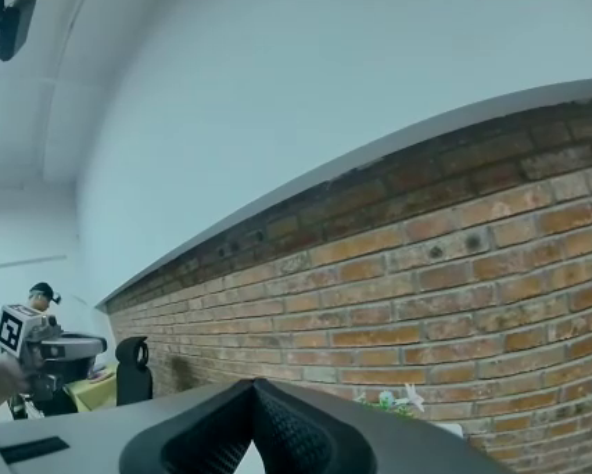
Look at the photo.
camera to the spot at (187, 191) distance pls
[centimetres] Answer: 62.5 centimetres
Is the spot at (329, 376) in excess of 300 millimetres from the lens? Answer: yes
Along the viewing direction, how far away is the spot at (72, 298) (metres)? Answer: 1.513 metres
